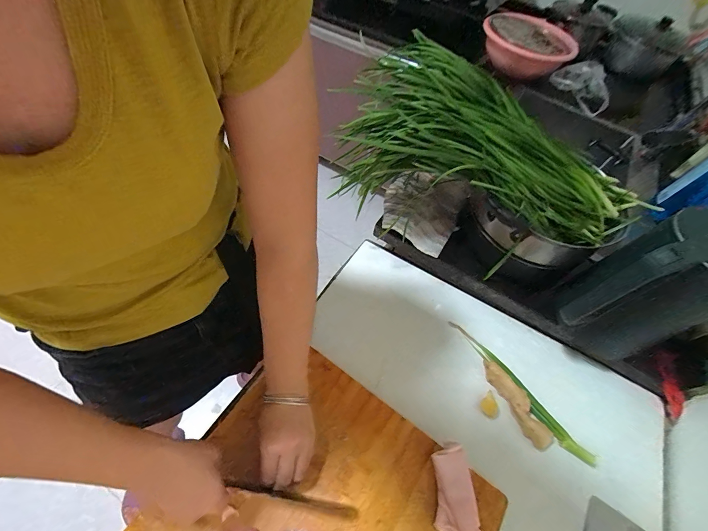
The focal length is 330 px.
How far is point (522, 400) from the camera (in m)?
0.507
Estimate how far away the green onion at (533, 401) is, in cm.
53.6
